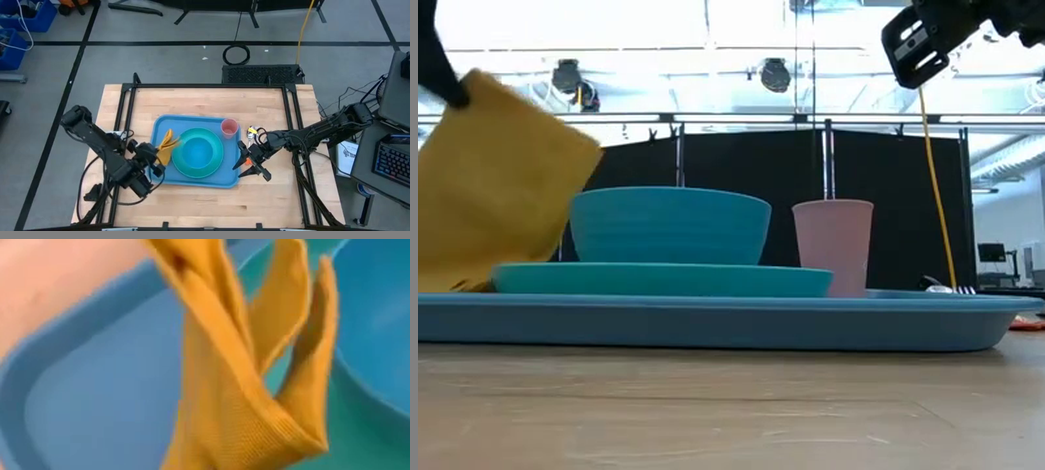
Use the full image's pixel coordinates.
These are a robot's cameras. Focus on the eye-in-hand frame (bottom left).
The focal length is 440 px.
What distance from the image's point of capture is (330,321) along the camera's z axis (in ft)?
0.33

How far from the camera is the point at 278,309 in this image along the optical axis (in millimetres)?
110

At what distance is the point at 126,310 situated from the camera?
0.35m

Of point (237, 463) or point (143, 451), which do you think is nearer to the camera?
point (237, 463)

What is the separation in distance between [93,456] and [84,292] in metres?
0.16

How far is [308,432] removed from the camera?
0.283 ft

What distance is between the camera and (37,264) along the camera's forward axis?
0.41m

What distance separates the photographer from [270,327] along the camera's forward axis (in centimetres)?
11.0

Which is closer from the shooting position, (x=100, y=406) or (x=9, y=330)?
(x=100, y=406)

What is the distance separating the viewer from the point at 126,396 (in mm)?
310

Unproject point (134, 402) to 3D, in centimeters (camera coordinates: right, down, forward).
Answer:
(-5.0, 3.4, 30.7)

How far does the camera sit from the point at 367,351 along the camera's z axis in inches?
10.68

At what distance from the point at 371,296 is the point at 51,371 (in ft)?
0.75

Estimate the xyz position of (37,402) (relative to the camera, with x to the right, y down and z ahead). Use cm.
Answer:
(-12.5, 3.5, 31.7)

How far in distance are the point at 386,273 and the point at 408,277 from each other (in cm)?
1.6

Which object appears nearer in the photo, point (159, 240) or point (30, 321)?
point (159, 240)

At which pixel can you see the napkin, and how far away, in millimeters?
(235, 462), 90 millimeters

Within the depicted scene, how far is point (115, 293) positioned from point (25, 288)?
0.11 m
